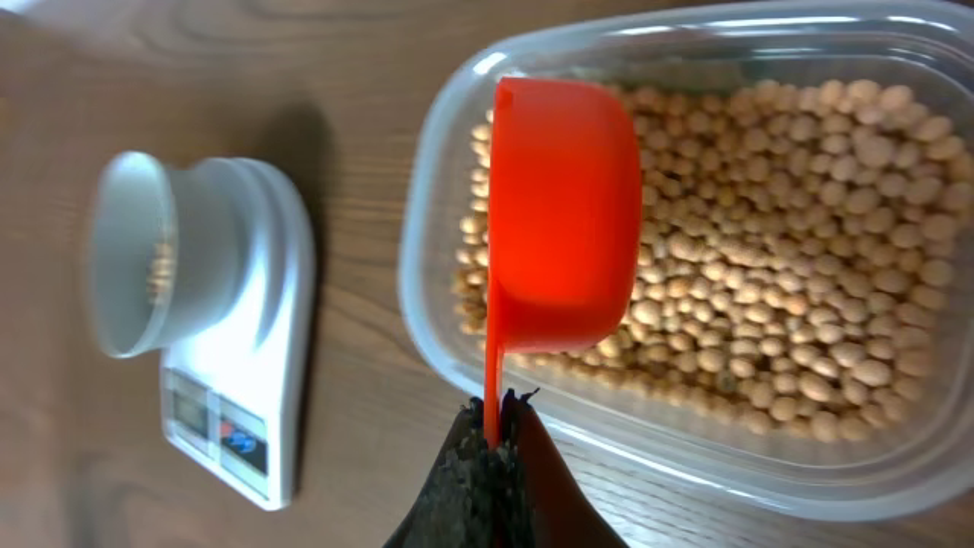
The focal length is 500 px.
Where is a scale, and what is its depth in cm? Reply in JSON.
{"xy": [229, 332], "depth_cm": 30.2}
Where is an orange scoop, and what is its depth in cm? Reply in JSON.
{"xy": [566, 184], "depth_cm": 9.4}
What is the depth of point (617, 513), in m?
0.204
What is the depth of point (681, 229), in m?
0.154
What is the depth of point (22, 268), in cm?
67.7
